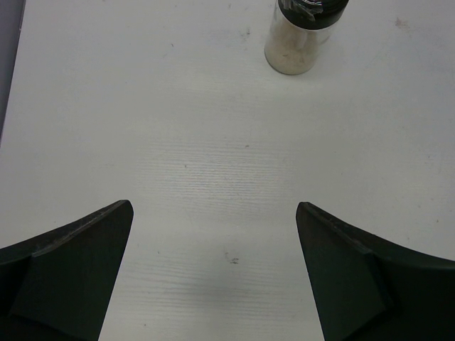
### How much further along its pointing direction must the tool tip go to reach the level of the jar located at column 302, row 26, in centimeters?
17.9 cm or so.

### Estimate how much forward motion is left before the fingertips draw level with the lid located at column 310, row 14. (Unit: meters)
Roughly 0.172 m.

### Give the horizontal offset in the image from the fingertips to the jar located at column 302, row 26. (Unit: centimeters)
Maybe 7.5 cm right.

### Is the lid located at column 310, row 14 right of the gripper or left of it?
Right, that's it.

